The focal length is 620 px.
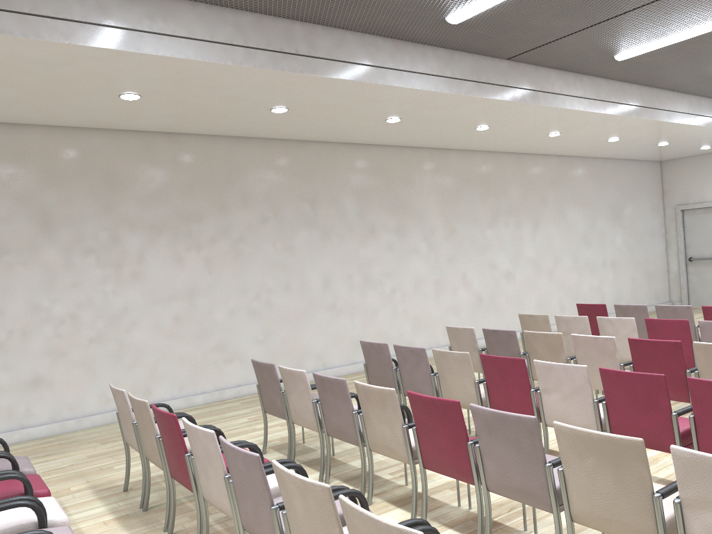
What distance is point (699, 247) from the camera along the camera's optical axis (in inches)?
560

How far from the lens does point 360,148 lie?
9.60 metres

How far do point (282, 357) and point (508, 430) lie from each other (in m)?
5.84

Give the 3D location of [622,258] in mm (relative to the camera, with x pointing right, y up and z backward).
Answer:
(5916, 205, -13680)

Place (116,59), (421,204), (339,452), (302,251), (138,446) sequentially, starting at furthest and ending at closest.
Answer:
(421,204) → (302,251) → (339,452) → (116,59) → (138,446)

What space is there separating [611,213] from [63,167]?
11.0m

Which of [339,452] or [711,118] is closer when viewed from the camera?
[339,452]

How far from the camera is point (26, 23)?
4471 millimetres

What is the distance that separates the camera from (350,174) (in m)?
9.48

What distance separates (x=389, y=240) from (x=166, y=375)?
402cm

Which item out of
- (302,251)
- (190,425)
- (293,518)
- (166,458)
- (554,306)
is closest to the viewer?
(293,518)

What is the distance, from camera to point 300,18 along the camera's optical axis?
5746 mm

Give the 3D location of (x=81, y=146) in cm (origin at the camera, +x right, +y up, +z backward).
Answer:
(-323, 143, -725)

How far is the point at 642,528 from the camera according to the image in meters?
2.67

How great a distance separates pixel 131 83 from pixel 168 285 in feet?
9.35

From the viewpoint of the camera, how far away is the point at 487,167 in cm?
1126

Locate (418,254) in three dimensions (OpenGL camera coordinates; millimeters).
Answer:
(1031, 223, -10219)

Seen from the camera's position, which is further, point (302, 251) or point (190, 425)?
point (302, 251)

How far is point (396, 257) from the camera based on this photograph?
995 centimetres

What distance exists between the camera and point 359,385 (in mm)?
4194

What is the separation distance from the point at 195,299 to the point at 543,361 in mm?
4939

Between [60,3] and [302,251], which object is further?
[302,251]

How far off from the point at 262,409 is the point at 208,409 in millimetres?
2264
